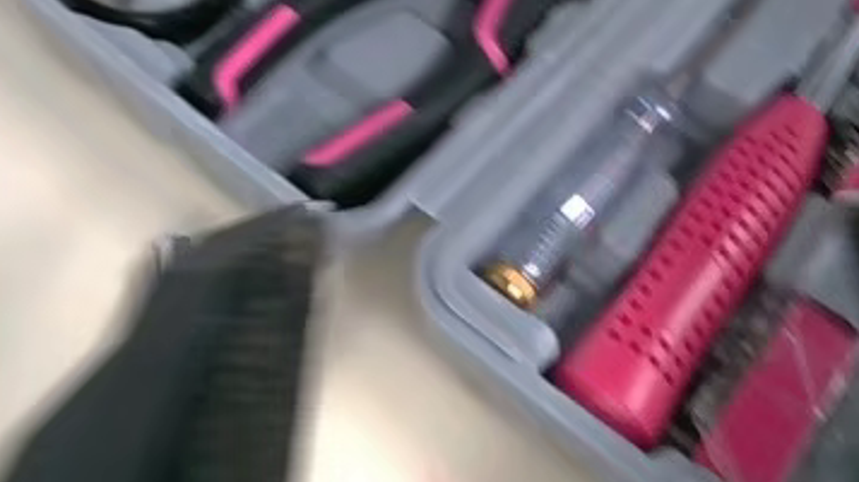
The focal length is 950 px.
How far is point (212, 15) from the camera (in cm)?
21.2
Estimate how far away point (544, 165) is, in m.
0.200
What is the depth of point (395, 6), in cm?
22.3
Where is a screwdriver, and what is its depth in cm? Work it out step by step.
Location: (585, 189)
Opposite edges: (611, 119), (655, 161)
Apparent size = sqrt((655 - 611)^2 + (161 - 119)^2) = 61 px
True size ≈ 1.4 cm
Depth = focal length * true size / apparent size = 950 * 1.4 / 61 = 21.8 cm
